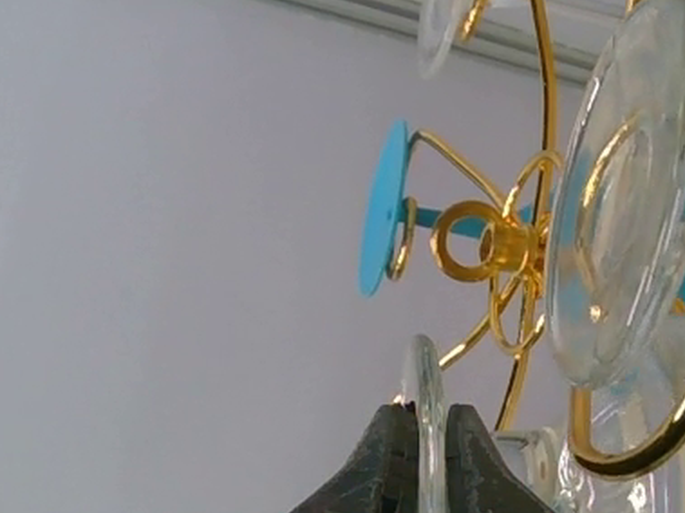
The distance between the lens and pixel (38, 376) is 71.0 centimetres.
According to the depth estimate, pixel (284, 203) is 78.2 centimetres from the camera.
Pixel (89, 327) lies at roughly 72.6 centimetres from the camera.
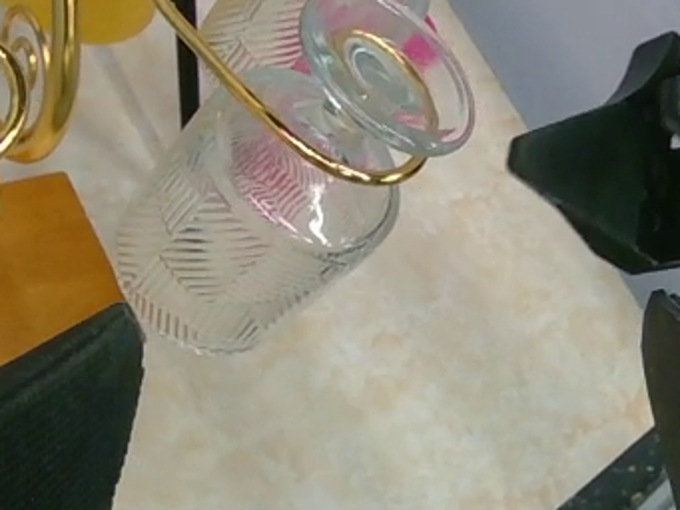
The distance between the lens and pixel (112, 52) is 63.3 centimetres.
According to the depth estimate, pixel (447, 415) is 64.4 centimetres from the camera.
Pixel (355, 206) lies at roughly 24.7 centimetres from the camera.
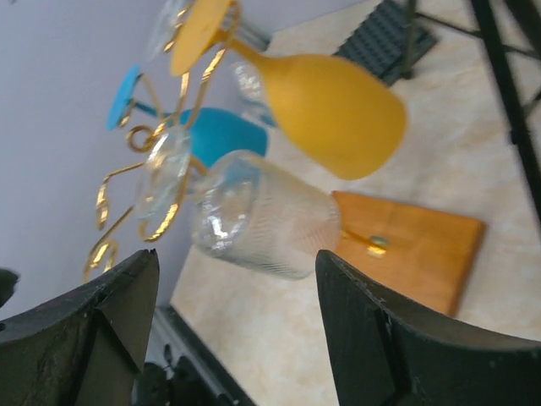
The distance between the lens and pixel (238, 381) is 60.0 centimetres.
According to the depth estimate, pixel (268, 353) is 57.1 centimetres from the camera.
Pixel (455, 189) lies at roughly 43.6 centimetres from the camera.
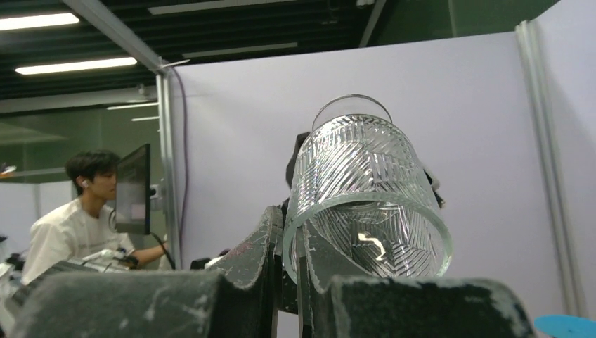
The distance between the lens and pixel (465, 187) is 81.6 centimetres.
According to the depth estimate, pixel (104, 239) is 144.1 centimetres from the camera.
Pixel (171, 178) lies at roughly 81.5 centimetres from the camera.
